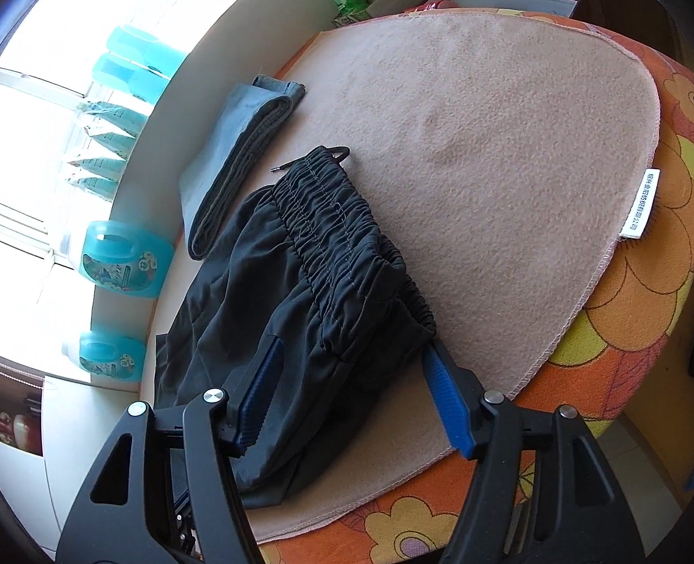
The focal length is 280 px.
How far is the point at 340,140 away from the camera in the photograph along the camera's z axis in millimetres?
219

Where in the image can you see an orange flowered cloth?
(638, 302)

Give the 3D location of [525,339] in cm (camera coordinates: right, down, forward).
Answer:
(7.8, 2.6, 10.0)

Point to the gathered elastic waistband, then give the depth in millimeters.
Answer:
(340, 231), 147 millimeters

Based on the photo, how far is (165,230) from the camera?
0.52m

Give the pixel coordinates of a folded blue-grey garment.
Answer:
(235,168)

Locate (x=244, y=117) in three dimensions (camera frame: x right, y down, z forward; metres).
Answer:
(-0.137, -0.217, 0.300)

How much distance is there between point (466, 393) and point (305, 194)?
148 millimetres

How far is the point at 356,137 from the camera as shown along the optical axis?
208mm

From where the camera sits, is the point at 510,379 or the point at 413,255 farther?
the point at 413,255

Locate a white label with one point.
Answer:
[641,204]

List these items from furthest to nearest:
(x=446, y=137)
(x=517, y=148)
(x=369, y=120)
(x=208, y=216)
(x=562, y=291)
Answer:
1. (x=208, y=216)
2. (x=369, y=120)
3. (x=446, y=137)
4. (x=517, y=148)
5. (x=562, y=291)

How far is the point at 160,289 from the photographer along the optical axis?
0.52 metres

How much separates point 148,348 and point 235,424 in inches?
27.08

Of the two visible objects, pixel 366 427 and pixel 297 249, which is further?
pixel 297 249

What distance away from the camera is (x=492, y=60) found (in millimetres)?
137

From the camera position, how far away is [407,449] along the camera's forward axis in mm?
120

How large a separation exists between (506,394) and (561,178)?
110 mm

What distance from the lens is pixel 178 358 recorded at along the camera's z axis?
0.951 feet

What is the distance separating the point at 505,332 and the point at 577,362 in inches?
1.53

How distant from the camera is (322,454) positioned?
0.14 meters

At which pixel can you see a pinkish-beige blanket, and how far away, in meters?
[505, 137], 0.126 meters

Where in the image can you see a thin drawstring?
(335,153)
